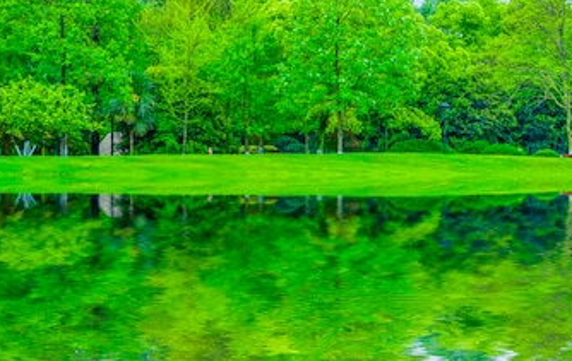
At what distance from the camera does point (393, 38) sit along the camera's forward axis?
77.0m

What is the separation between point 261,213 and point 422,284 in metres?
16.2

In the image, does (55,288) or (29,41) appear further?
(29,41)

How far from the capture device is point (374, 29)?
76.2 metres

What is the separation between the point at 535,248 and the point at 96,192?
87.3 feet

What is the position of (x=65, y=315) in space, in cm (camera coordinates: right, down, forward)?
(-246, 151, 1373)

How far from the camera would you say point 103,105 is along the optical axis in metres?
71.5

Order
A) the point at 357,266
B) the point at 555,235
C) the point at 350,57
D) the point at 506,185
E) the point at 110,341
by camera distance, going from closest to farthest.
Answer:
the point at 110,341
the point at 357,266
the point at 555,235
the point at 506,185
the point at 350,57

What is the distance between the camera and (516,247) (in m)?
21.8

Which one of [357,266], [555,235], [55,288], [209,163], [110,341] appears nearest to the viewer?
[110,341]

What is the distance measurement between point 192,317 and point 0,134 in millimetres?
62188

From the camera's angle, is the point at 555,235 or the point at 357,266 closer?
the point at 357,266

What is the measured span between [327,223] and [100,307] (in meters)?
14.4

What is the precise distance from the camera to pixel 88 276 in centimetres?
1762

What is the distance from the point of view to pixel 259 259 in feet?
65.8

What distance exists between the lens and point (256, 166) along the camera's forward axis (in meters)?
61.2

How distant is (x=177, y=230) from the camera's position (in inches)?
1035

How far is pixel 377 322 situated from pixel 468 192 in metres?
31.9

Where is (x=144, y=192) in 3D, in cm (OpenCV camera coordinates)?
(-519, 44, 4505)

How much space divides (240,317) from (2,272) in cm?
578

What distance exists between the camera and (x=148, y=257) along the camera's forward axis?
20.2 meters

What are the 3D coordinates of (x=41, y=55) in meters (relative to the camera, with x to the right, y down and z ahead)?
(-14.04, -7.19, 70.48)
